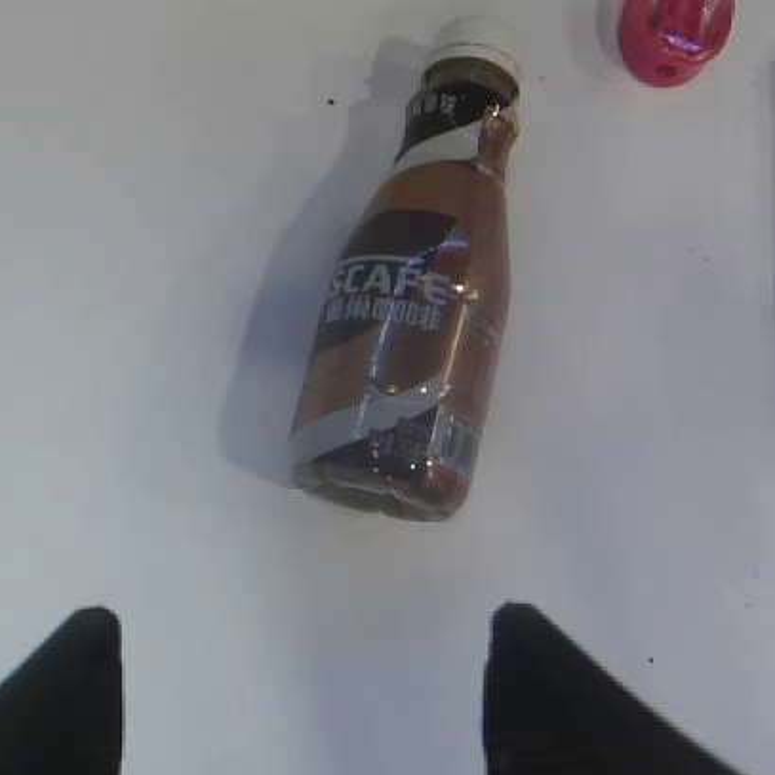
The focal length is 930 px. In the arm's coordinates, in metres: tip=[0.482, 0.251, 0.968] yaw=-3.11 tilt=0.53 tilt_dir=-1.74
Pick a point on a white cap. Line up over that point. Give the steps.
White cap: at (488, 39)
Where the gripper would land: (228, 606)
Gap right in the image ~ 0.079 m
Gap up in the image ~ 0.185 m
Image right, in the arm's axes = (cos(yaw), sin(yaw)) = (cos(-3.11), sin(-3.11)) = (-1.000, -0.032)
Image up, in the arm's axes = (-sin(yaw), cos(yaw)) = (0.032, -1.000)
Move = gap right * image right + gap up * image up = 0.079 * (-1.000, -0.032) + 0.185 * (0.032, -1.000) = (-0.073, -0.188) m
Target = tip + move = (0.482, 0.251) + (-0.073, -0.188) = (0.409, 0.063) m
Distance to move = sqrt((-0.073)**2 + (-0.188)**2) = 0.202 m
Lined up to begin with (within 0.02 m)? 0.202 >= 0.02, so no
